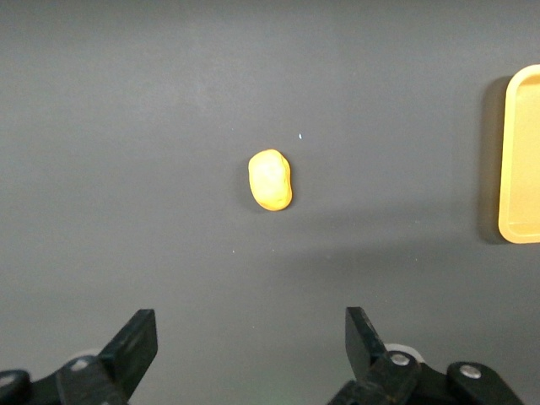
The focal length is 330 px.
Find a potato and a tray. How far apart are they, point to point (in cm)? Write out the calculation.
Potato: pixel (270, 180), depth ≈ 47.7 cm
Tray: pixel (519, 160), depth ≈ 50.0 cm
Difference across the image ≈ 38.5 cm
Depth difference = 50.0 - 47.7 = 2.3 cm
Total distance = √(difference across the image² + depth difference²) = √(38.5² + 2.3²) = 38.6 cm
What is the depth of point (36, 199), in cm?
54.7
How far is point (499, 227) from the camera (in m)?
0.505
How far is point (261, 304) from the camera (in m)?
0.572
